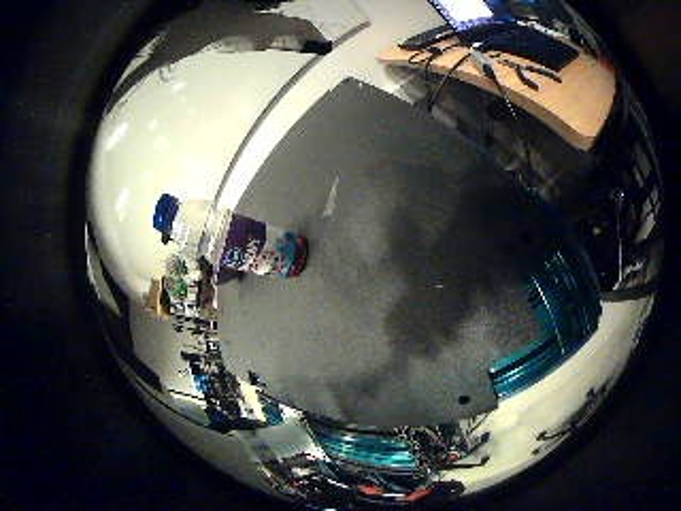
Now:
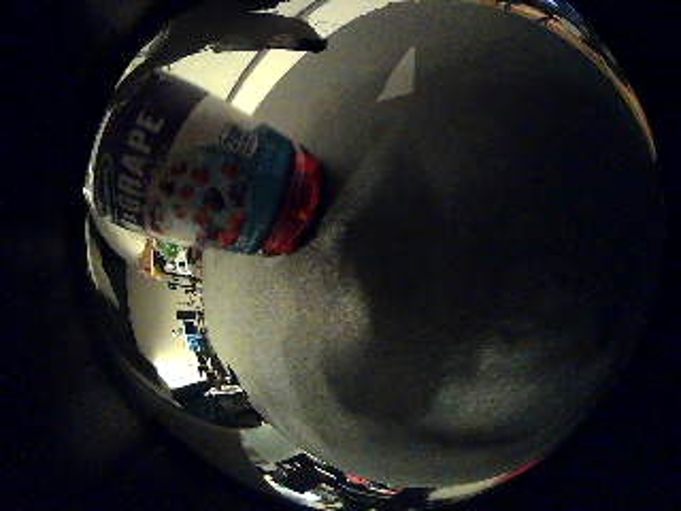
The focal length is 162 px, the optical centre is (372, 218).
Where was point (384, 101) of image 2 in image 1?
[327, 214]
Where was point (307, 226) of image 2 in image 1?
[304, 265]
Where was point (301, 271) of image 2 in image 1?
[303, 282]
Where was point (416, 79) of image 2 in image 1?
[337, 203]
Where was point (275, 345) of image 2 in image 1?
[292, 320]
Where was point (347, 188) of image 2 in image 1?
[316, 250]
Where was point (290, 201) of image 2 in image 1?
[298, 257]
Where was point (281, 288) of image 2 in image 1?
[295, 291]
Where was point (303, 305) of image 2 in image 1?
[304, 294]
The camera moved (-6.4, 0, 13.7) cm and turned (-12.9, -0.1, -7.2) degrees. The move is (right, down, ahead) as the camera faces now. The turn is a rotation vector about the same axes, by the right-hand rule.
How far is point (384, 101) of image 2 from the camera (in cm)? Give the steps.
In image 1: (327, 214)
Lens distortion: too large to triangulate
Depth ≈ 7.4 cm
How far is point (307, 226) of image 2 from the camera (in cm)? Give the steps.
In image 1: (304, 265)
Lens distortion: small
Without the rotation = (304, 265) rotated by (12.9, 0.1, 7.2) degrees = (304, 219)
Disparity in y = 219 - 226 = -7 px, too small to triangulate
Depth ≈ 7.3 cm
